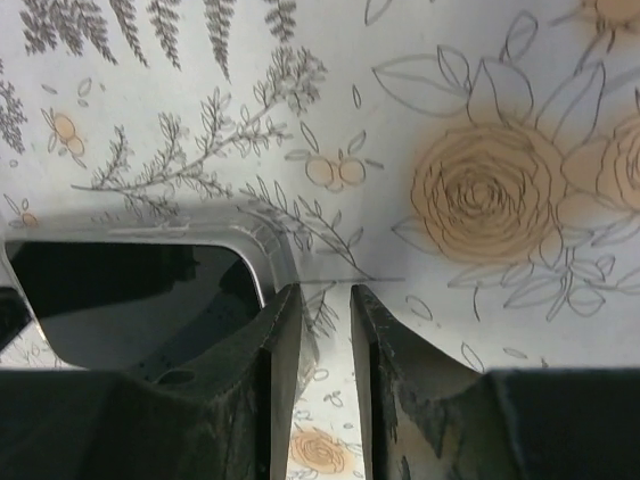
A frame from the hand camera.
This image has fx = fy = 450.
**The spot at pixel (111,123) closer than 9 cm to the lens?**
No.

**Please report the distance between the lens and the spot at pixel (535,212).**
11.8 cm.

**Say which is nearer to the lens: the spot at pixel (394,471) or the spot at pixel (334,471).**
The spot at pixel (394,471).

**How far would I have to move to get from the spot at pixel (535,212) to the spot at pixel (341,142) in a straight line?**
5.7 cm.

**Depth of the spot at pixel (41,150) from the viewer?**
18.1 cm.

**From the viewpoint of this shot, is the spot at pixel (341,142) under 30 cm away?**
Yes.

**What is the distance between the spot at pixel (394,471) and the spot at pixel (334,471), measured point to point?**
15.6 cm.

